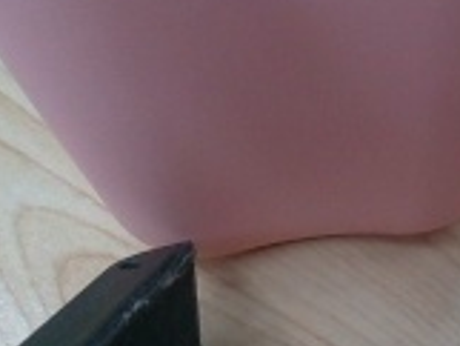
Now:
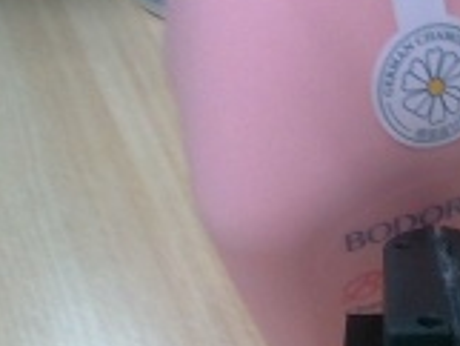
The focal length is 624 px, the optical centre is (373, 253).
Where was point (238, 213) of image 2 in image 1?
moved
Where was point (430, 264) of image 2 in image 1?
on the gripper
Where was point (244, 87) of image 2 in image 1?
out of view
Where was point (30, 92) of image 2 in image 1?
out of view
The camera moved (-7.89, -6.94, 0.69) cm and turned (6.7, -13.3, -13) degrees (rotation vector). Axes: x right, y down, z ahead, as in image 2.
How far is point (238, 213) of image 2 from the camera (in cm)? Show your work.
In image 1: it moved, so can't triangulate
Estimated depth ≈ 9.5 cm
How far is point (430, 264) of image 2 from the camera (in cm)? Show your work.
In image 1: it moves with the camera, so can't triangulate
Estimated depth ≈ 9.4 cm
